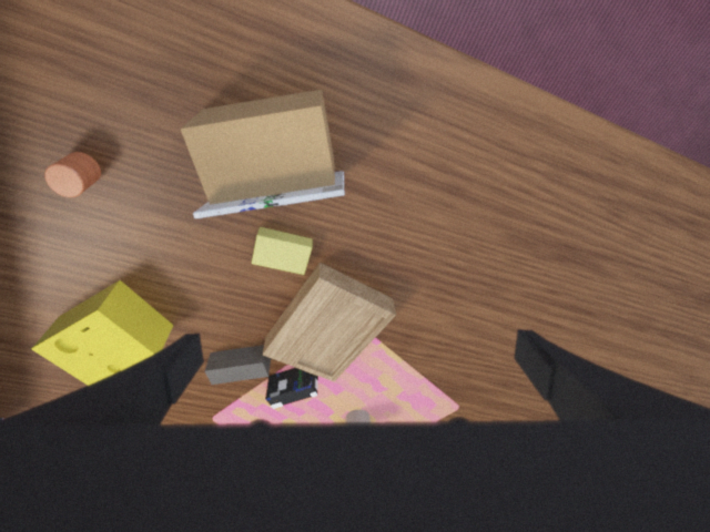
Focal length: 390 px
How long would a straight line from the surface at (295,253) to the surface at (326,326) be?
4 inches.
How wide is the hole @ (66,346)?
1 inch.
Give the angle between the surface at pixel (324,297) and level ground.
0 degrees.
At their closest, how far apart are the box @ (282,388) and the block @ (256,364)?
1 inch.
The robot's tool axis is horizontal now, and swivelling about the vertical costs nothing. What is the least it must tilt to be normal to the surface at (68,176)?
89 degrees.
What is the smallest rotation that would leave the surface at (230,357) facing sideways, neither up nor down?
0 degrees.
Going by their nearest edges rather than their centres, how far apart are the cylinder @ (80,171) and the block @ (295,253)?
6 inches.
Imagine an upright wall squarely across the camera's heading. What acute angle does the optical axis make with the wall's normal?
56 degrees.
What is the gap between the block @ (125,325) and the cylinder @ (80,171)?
5 inches.
